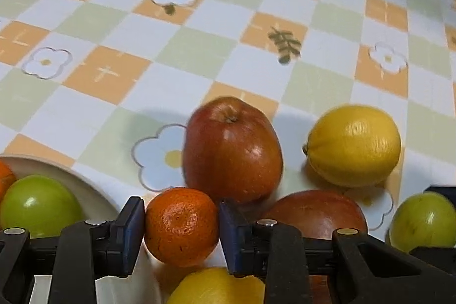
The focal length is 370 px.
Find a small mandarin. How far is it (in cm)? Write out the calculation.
Position in the image: (182, 226)
Edge pixels: (181, 187), (181, 268)
Span in the image = 268 - 187 = 81 px
Real span ≈ 3.6 cm
Distance from the camera = focal length × real span / span in the image = 370 × 3.6 / 81 = 16.4 cm
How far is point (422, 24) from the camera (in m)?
0.359
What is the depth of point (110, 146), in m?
0.257
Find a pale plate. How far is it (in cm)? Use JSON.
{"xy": [80, 184], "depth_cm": 21.0}
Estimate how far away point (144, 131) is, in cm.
26.6
